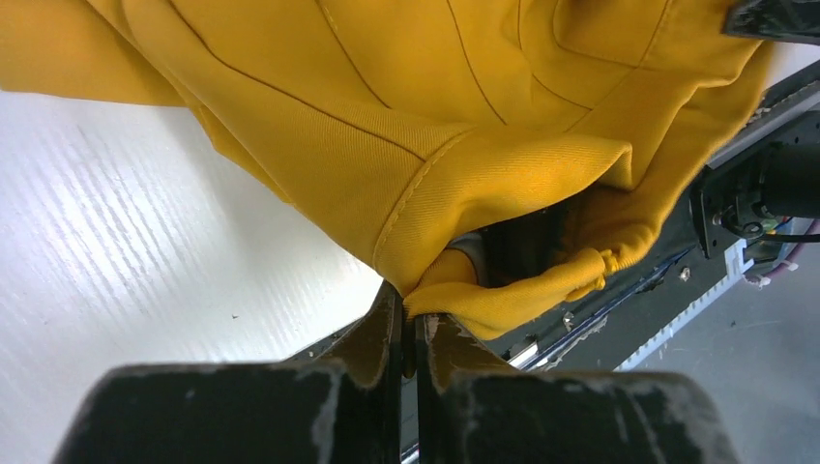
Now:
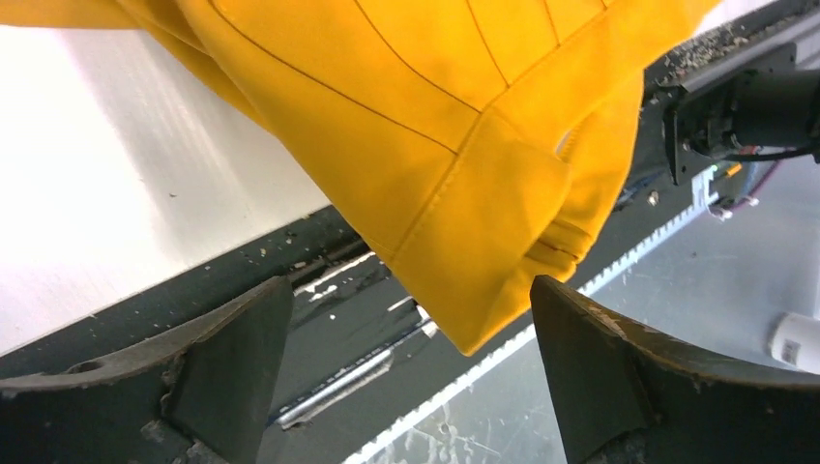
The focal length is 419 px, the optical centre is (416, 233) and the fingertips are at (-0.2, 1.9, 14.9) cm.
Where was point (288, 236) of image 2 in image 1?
[334, 338]
